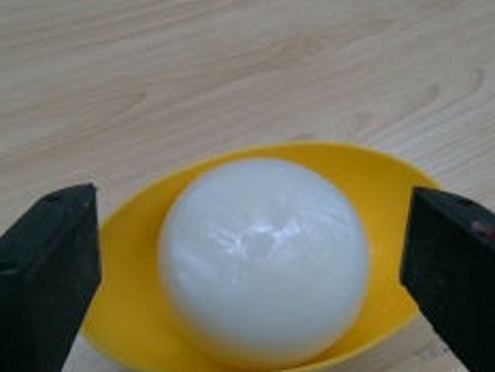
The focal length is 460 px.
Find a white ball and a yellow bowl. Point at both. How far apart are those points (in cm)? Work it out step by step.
White ball: pixel (264, 247), depth ≈ 13.4 cm
Yellow bowl: pixel (128, 330), depth ≈ 14.5 cm
Difference across the image ≈ 5.0 cm
Depth difference = 14.5 - 13.4 = 1.1 cm
Distance = √(difference across the image² + depth difference²) = √(5.0² + 1.1²) = 5.1 cm
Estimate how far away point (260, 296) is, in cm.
12.8
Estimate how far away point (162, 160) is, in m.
0.228
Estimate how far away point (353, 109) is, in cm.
24.8
